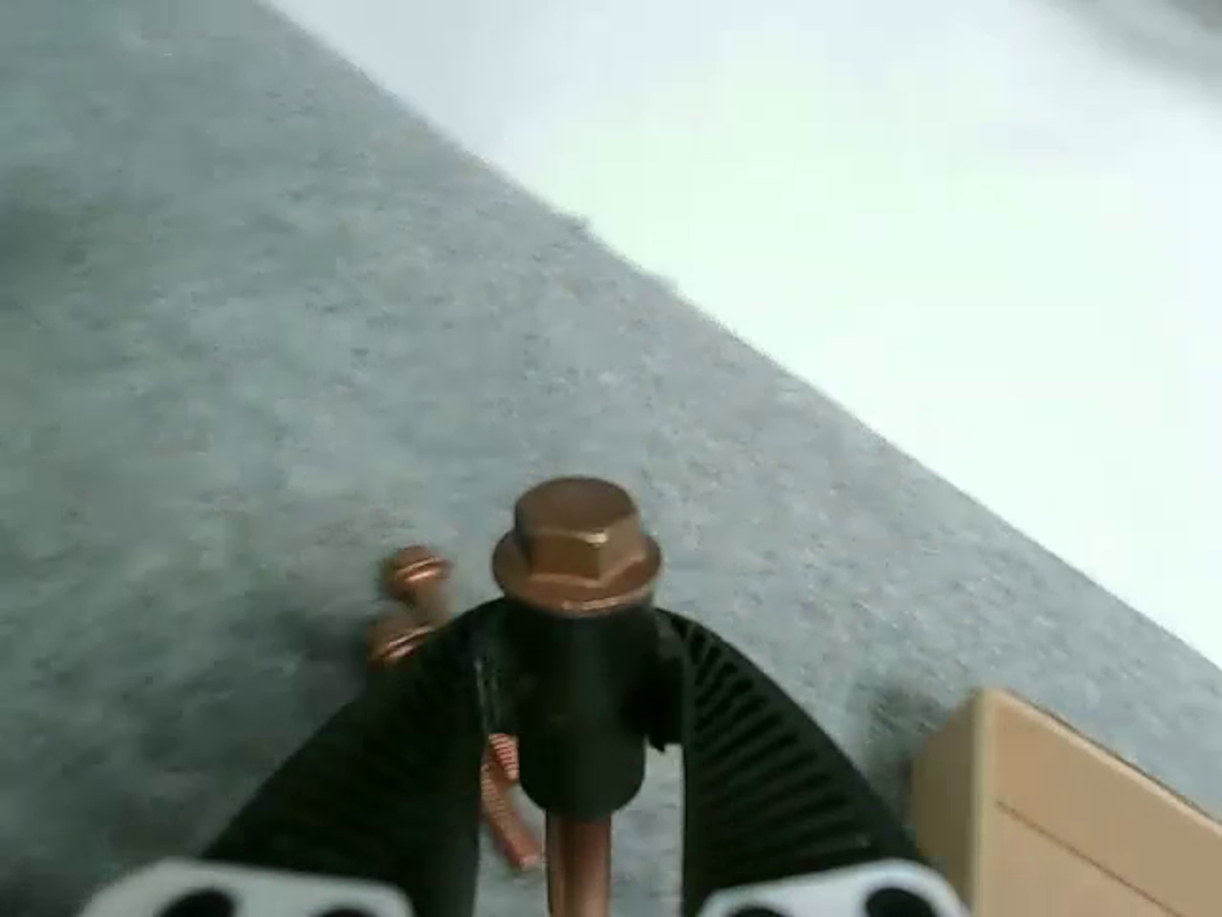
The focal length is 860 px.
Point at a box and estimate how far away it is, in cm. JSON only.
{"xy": [1037, 822], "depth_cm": 28.8}
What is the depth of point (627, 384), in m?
0.39
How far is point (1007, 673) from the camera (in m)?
0.35
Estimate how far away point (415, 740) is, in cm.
9.1
